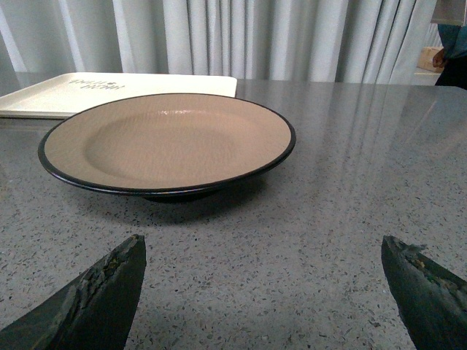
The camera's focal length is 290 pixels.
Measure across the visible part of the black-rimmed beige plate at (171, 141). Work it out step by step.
Actual span ≈ 20.0 cm
Opposite edges: (39, 146), (293, 146)
Span in the image = 293 − 39 = 254 px
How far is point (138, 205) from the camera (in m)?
0.245
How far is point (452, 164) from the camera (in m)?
0.325
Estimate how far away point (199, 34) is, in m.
0.638
